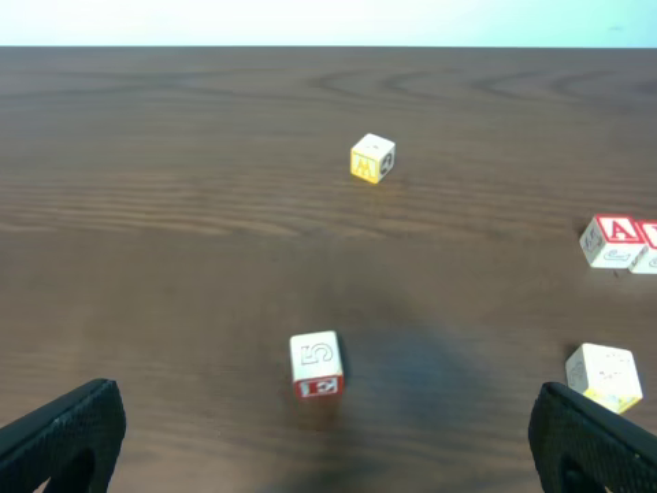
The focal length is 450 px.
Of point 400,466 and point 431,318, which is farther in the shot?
point 431,318

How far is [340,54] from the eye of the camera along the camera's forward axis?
1.946ft

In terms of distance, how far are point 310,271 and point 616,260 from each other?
0.242m

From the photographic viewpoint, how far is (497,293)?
0.342 metres

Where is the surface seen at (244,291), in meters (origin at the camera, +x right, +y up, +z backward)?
(-0.066, -0.035, -0.346)

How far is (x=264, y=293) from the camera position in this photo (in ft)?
1.127

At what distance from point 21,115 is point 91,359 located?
358 mm

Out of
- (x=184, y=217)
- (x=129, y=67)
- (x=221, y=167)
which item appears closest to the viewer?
(x=184, y=217)

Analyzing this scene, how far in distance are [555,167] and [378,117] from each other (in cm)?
18.9

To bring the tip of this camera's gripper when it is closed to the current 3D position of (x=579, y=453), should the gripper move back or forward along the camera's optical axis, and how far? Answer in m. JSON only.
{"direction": "back", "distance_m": 0.017}

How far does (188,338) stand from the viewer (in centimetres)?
31.9

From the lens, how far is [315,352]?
10.93 inches

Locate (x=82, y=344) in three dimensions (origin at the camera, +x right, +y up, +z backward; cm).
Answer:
(-17.7, -7.1, -31.7)

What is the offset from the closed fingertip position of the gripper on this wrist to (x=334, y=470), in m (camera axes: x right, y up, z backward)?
(0.006, -0.099, -0.167)

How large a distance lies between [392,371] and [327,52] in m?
0.456

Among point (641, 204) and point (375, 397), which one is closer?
point (375, 397)

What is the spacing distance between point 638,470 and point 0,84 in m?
0.715

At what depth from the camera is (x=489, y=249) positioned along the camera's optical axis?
371 mm

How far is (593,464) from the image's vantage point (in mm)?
75

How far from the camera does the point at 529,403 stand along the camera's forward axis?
0.944ft

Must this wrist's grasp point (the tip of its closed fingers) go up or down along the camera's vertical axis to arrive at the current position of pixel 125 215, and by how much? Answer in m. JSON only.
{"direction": "up", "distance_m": 0.062}

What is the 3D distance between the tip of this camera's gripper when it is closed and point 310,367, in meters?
0.181

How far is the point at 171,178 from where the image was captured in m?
0.432

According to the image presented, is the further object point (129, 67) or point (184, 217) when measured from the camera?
point (129, 67)

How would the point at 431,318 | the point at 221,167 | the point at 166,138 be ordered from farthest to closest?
the point at 166,138 > the point at 221,167 > the point at 431,318

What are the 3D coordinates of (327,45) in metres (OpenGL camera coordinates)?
(-0.001, 0.290, -0.641)
